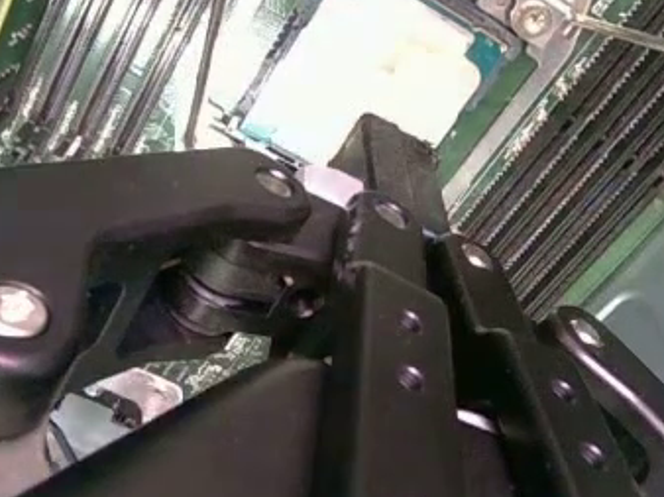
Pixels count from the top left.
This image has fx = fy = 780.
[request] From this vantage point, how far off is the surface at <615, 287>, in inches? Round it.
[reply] 9 inches or so.
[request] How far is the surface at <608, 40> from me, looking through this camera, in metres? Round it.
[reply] Somewhere near 0.19 metres.
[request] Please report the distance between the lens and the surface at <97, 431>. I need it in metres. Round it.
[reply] 0.28 metres.
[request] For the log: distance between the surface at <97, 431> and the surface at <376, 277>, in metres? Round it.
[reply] Somewhere around 0.21 metres.
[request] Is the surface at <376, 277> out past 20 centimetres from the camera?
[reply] no
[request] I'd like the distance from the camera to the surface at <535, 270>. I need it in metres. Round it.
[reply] Approximately 0.23 metres.
